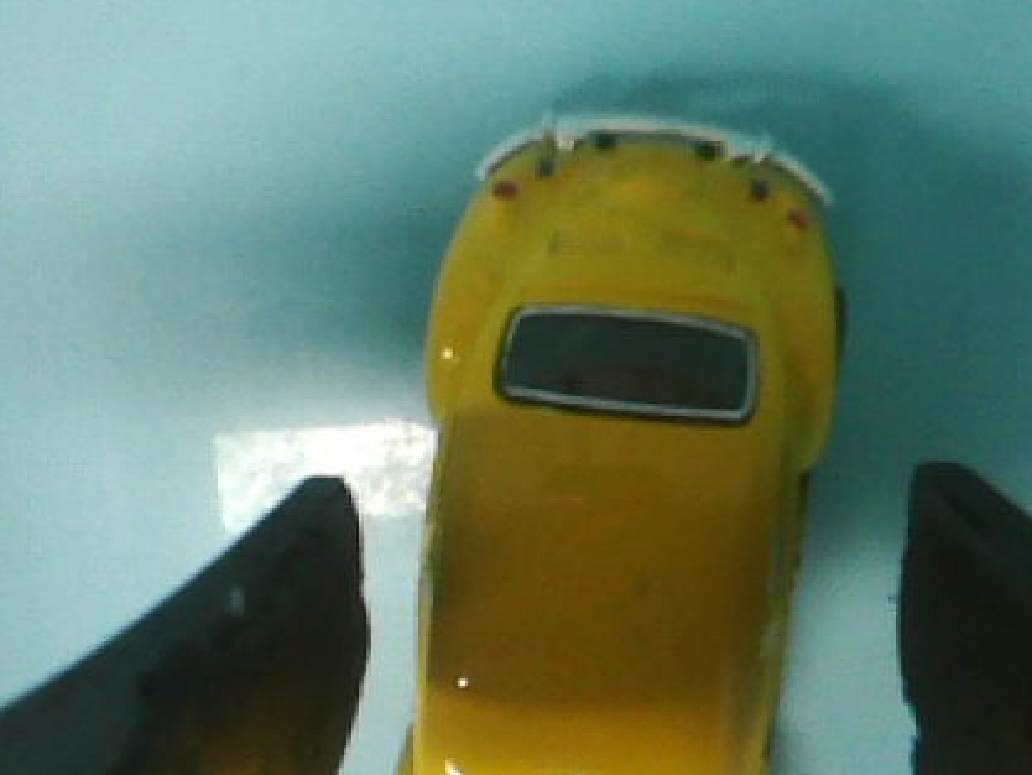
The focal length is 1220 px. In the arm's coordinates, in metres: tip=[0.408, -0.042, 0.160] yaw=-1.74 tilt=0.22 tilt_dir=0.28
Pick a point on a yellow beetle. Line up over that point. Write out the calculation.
Yellow beetle: pixel (634, 330)
Where the gripper would land: (618, 617)
Gap right in the image ≈ 0.001 m
Gap up in the image ≈ 0.026 m
Image right, in the arm's axes = (cos(yaw), sin(yaw)) = (cos(-1.74), sin(-1.74)) = (-0.168, -0.986)
Image up, in the arm's axes = (-sin(yaw), cos(yaw)) = (0.986, -0.168)
Move = gap right × image right + gap up × image up = 0.001 × (-0.168, -0.986) + 0.026 × (0.986, -0.168) = (0.025, -0.005) m
Goal = tip + move = (0.408, -0.042) + (0.025, -0.005) = (0.433, -0.047) m
Length of the move = √(0.025² + (-0.005)²) = 0.025 m
Lined up to begin with (within 0.02 m)? 0.025 ≥ 0.02, so no
